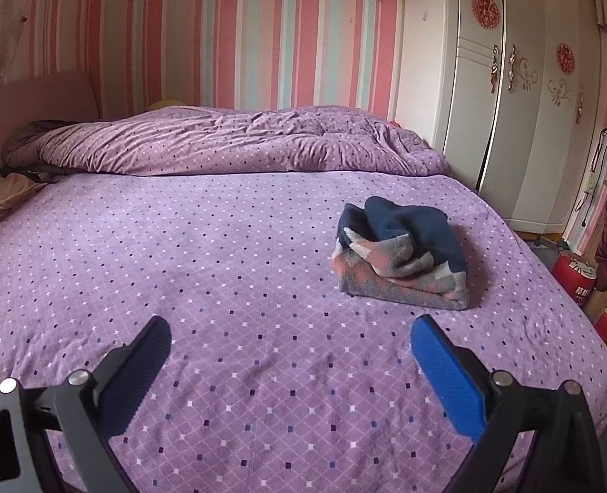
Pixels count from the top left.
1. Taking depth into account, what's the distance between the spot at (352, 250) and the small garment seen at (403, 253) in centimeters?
The spot at (352, 250) and the small garment seen at (403, 253) sit about 10.1cm from each other.
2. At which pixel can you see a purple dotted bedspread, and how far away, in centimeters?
(218, 275), 56.1cm
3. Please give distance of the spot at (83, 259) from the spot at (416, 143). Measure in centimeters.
The real-world distance between the spot at (83, 259) and the spot at (416, 143) is approximately 141.6cm.
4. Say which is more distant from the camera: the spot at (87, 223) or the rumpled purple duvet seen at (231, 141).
Of the spot at (87, 223) and the rumpled purple duvet seen at (231, 141), the one sitting further away is the rumpled purple duvet seen at (231, 141).
